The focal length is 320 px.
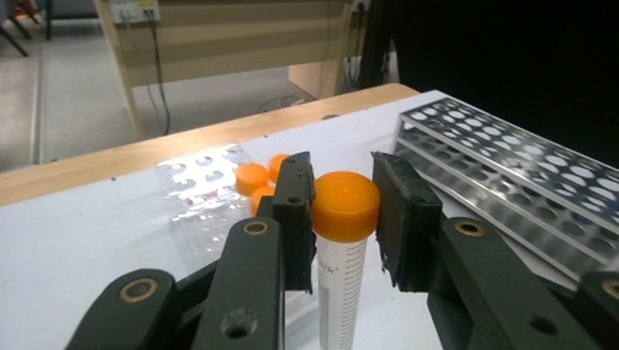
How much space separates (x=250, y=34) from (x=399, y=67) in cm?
73.9

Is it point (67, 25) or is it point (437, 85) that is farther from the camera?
point (67, 25)

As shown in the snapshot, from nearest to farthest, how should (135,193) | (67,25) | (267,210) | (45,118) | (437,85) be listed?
(267,210)
(135,193)
(437,85)
(45,118)
(67,25)

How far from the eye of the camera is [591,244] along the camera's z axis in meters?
0.27

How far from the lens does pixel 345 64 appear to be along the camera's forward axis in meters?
1.84

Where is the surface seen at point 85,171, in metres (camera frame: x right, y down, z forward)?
(-0.286, -0.005, 0.402)

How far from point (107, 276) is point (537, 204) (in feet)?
1.31

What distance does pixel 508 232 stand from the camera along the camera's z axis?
1.053 feet

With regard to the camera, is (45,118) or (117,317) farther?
(45,118)

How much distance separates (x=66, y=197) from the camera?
0.34m

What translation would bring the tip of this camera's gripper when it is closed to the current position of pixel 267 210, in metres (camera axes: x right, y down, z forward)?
(-0.021, 0.008, -0.024)

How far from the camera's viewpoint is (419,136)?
407 mm

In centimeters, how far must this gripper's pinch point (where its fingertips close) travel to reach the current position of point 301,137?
35.7

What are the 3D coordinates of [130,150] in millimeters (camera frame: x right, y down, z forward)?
(-251, -34, 443)

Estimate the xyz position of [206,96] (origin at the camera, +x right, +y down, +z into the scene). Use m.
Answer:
(-0.679, -0.518, 2.092)

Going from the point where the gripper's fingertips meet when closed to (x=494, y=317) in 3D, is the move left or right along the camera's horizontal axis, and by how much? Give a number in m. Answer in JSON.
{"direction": "right", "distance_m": 0.019}

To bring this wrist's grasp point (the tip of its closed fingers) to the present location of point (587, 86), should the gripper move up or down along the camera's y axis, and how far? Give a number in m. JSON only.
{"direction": "up", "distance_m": 0.252}

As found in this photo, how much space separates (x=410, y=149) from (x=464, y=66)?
102.1 centimetres

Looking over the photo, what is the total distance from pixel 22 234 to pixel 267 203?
0.33 m

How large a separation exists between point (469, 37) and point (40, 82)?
2.67 m

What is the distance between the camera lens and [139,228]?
308mm

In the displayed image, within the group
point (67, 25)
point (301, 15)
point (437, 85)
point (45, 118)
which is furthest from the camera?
point (67, 25)

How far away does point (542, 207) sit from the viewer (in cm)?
30.3

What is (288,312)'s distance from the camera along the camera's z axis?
0.24 meters

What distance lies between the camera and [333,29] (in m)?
1.71

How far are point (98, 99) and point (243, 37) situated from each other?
1175mm

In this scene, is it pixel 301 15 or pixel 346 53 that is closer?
pixel 301 15
